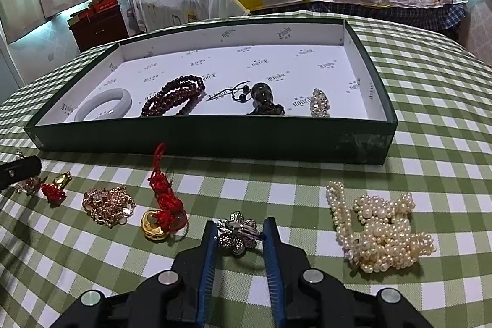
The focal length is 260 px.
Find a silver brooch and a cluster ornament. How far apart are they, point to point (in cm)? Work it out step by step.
Silver brooch: at (237, 234), depth ≈ 12.3 cm
Cluster ornament: at (387, 243), depth ≈ 10.1 cm
Gap across the image ≈ 6.9 cm
Depth gap = 12.3 − 10.1 = 2.2 cm
Total distance = √(gap across the image² + depth gap²) = √(6.9² + 2.2²) = 7.2 cm
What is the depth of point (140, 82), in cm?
28.3
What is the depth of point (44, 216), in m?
0.160
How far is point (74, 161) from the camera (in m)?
0.201
